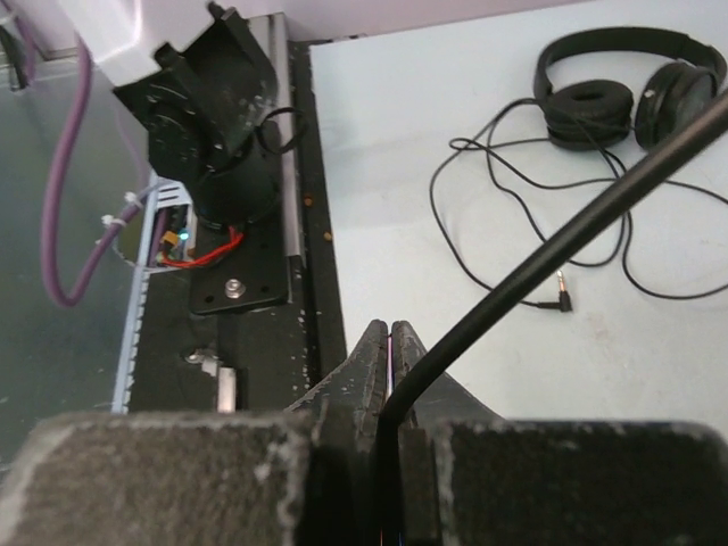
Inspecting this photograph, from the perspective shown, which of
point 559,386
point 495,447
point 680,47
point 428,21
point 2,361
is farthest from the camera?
point 428,21

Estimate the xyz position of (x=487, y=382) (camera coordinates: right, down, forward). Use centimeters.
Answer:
(7.8, 6.9, 30.5)

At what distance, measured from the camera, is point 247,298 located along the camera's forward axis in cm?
35.2

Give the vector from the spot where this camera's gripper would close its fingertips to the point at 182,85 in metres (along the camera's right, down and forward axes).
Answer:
(-0.106, -0.120, 0.122)

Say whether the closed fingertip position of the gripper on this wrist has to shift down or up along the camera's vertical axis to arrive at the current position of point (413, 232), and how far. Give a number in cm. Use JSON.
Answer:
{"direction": "up", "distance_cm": 5.0}

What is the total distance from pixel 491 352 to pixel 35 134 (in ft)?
1.640

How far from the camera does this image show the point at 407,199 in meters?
0.401

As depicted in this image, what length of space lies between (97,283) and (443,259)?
26.7cm

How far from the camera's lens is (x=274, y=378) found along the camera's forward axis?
1.062 ft

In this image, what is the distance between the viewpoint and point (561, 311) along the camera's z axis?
324 millimetres

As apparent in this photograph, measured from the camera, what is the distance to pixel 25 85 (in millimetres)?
565

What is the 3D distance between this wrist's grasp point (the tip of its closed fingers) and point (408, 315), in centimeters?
19.3

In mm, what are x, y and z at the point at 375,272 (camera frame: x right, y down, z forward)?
(9, 0, 364)

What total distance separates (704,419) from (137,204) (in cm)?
45.0

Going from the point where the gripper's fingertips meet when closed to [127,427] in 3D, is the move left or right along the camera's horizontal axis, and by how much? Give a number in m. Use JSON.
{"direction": "left", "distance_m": 0.024}

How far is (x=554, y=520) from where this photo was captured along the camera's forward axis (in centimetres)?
2.9

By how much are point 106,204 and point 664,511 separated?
0.483 meters

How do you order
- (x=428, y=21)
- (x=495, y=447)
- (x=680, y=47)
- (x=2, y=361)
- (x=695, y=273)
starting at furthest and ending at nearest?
(x=428, y=21) > (x=680, y=47) > (x=2, y=361) > (x=695, y=273) > (x=495, y=447)

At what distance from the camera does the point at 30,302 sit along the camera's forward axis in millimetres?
387

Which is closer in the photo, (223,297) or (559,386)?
(559,386)

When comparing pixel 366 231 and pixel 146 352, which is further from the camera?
pixel 366 231

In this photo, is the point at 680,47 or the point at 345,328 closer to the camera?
the point at 345,328

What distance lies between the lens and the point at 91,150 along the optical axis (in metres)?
0.485

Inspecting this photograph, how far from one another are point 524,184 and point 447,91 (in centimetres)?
14.1

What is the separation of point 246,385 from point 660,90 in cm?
36.7

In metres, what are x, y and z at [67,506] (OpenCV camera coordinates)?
(-0.019, 0.015, 0.032)

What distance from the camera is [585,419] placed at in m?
0.284
